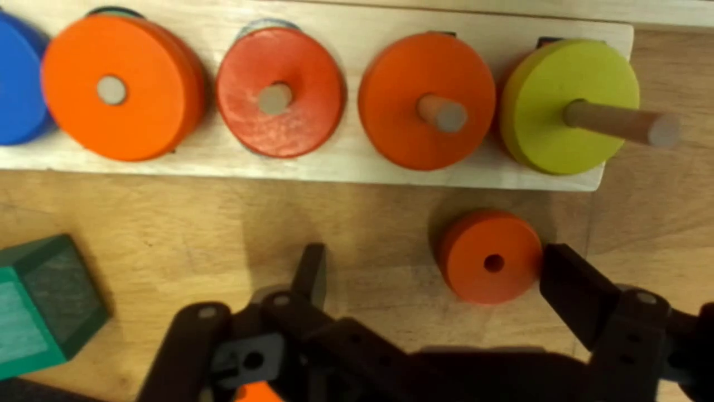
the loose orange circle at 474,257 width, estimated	3.7 cm
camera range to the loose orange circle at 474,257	14.8 cm
